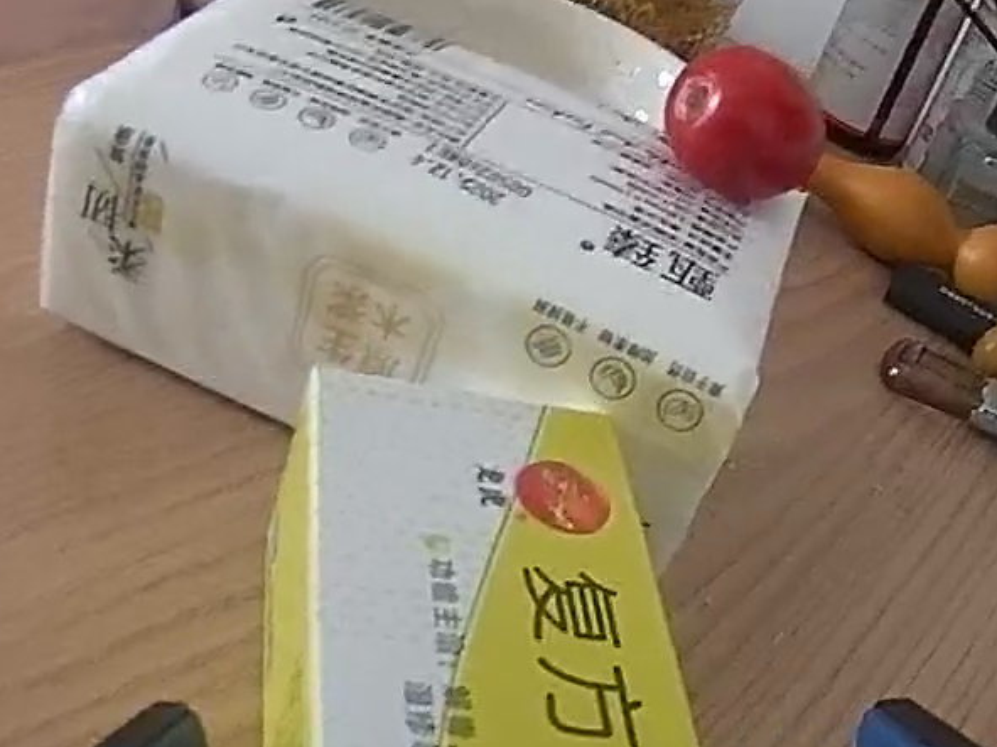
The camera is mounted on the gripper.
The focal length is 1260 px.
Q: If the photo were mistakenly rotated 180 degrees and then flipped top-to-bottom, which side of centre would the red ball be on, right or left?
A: Left
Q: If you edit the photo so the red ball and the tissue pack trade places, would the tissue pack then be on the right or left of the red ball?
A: Right
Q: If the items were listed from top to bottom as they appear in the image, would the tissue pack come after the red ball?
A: Yes
